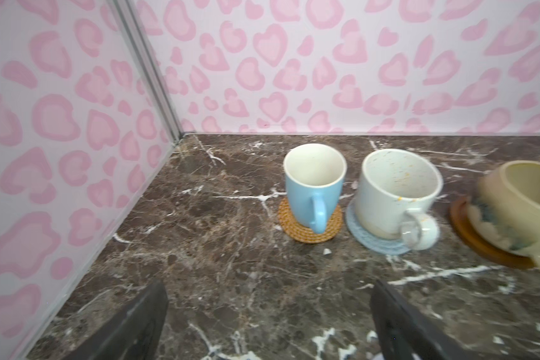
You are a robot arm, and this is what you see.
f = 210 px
Q: Quick one: lateral offset from the jaws to the brown coaster seen at (x=506, y=259)?
1) 31.1 cm to the left
2) 31.1 cm to the right
A: 2
Q: Which way is the grey-blue coaster seen at (x=387, y=247) from the fingertips, left or right, and how far?
1) 17.7 cm to the left
2) 17.7 cm to the right
A: 2
Q: The grey-blue coaster seen at (x=387, y=247) — depth?
1) 89.6 cm
2) 62.6 cm
3) 43.7 cm
4) 30.6 cm
A: 4
Q: How far does the arm still need to advance before the fingertips are even with the brown coaster seen at (x=506, y=259)?
1) 28.1 cm
2) 19.2 cm
3) 41.2 cm
4) 13.1 cm
A: 4
Q: How far must the fingertips go to be at the orange coaster seen at (x=297, y=231)?
1) 13.4 cm
2) 48.1 cm
3) 25.3 cm
4) 91.2 cm
A: 3
